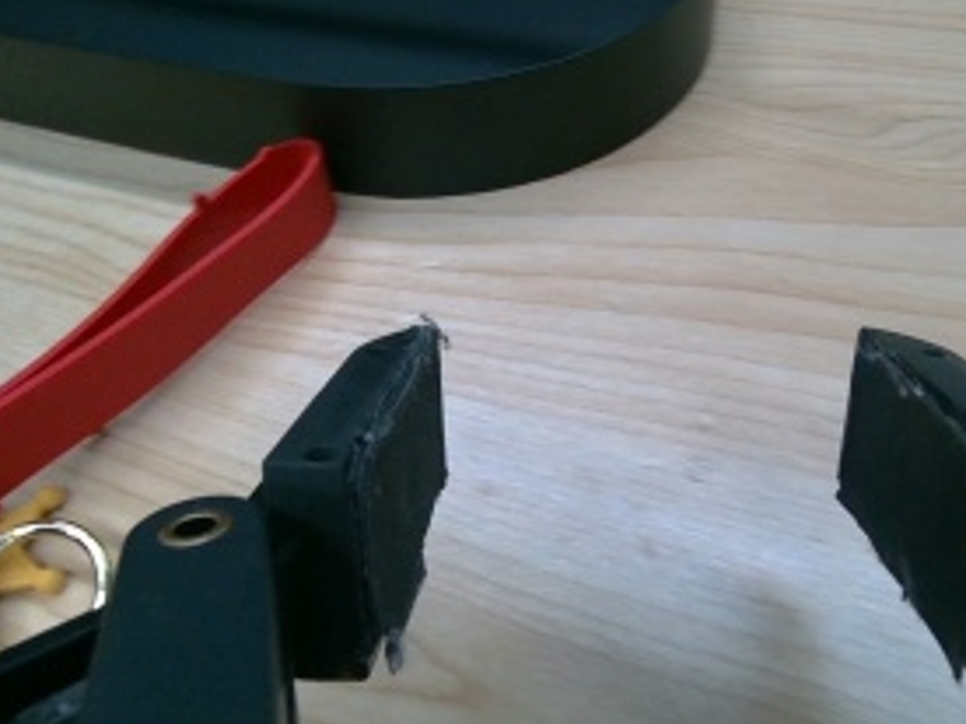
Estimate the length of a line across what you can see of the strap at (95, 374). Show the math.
Real size: about 1.6 cm
Edge pixels: (63, 336), (124, 409)
Apparent size = sqrt((124 - 63)^2 + (409 - 336)^2) = 95 px
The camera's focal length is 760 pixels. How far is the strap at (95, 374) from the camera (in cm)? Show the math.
Distance = focal length * real size / apparent size = 760 * 1.6 / 95 = 12.8 cm
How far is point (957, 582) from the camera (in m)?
0.076
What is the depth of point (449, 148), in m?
0.169
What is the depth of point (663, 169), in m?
0.183
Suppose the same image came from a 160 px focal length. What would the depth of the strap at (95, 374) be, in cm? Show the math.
Distance = focal length * real size / apparent size = 160 * 1.6 / 95 = 2.7 cm
